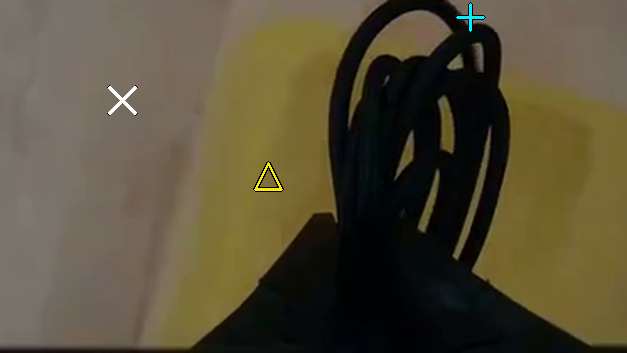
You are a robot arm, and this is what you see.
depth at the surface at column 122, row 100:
21 centimetres
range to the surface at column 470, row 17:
18 centimetres
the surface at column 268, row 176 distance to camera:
21 centimetres
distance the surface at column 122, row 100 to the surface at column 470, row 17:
13 centimetres
